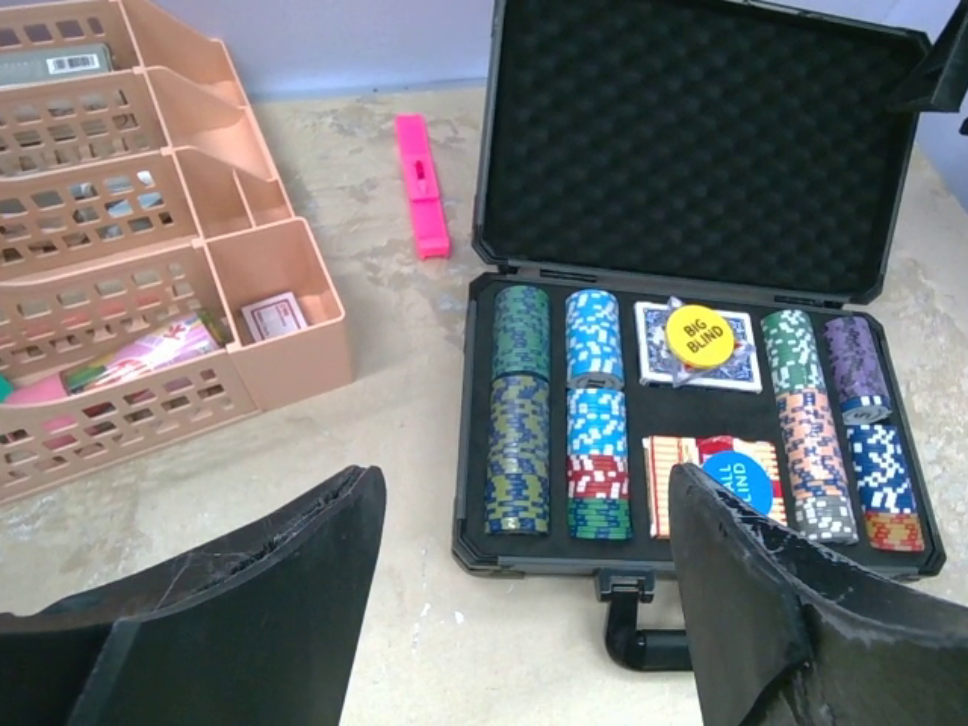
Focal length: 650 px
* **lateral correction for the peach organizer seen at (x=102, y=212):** left
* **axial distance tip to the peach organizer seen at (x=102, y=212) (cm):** 29.6
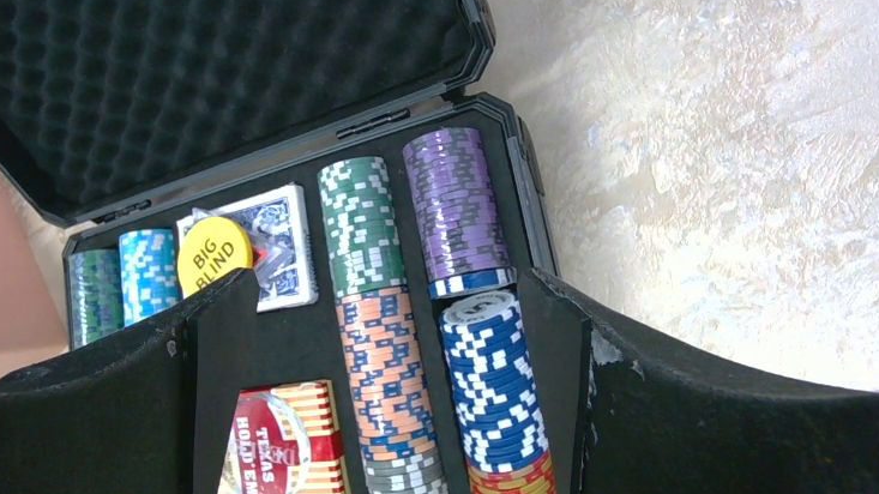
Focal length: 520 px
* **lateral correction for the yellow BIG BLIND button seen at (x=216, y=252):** left
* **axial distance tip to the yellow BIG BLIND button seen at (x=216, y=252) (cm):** 8.4
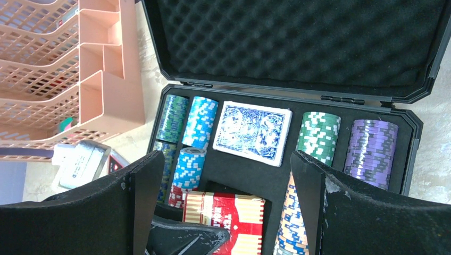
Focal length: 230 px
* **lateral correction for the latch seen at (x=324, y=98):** right
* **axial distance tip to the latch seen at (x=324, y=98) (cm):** 10.4
